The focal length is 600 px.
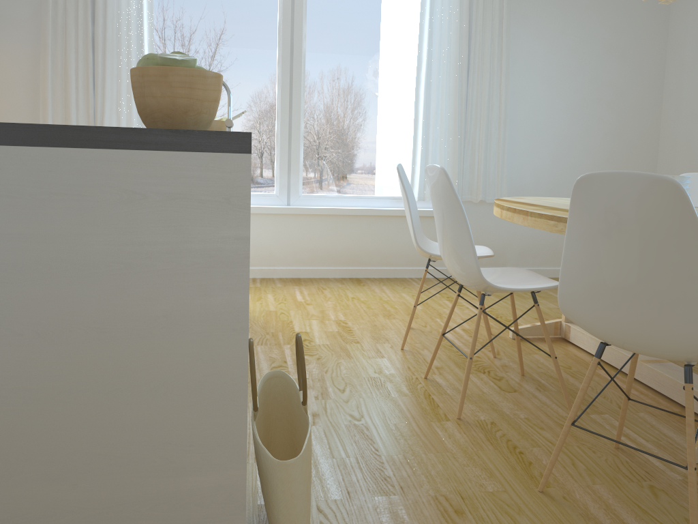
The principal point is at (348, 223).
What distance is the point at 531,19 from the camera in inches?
186

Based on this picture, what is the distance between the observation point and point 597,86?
488 centimetres

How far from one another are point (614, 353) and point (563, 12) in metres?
3.07

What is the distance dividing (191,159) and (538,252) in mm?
4286

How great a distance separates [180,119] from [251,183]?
329 centimetres

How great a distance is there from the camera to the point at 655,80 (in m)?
4.96

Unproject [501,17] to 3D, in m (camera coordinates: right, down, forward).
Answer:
(1.17, -1.58, 4.63)

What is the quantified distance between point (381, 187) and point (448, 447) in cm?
301

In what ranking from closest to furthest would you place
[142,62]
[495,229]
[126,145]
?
[126,145] < [142,62] < [495,229]

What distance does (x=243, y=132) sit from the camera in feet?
3.63

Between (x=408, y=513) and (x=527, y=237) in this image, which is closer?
(x=408, y=513)

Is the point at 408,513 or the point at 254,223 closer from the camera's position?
the point at 408,513

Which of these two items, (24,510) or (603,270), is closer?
(24,510)

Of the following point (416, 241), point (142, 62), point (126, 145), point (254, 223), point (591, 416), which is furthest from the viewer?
point (254, 223)

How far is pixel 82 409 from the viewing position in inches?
43.8

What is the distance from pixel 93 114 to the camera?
418 centimetres

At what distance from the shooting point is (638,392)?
2466mm

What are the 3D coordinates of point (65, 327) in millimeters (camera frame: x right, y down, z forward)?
(-514, 188, 1092)

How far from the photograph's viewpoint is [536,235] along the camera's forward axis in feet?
16.2

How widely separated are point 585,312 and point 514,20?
12.0 feet

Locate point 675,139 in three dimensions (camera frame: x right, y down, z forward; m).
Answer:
(2.62, -0.68, 4.84)

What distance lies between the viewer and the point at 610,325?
154 centimetres

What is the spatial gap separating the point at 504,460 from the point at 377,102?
10.8 feet
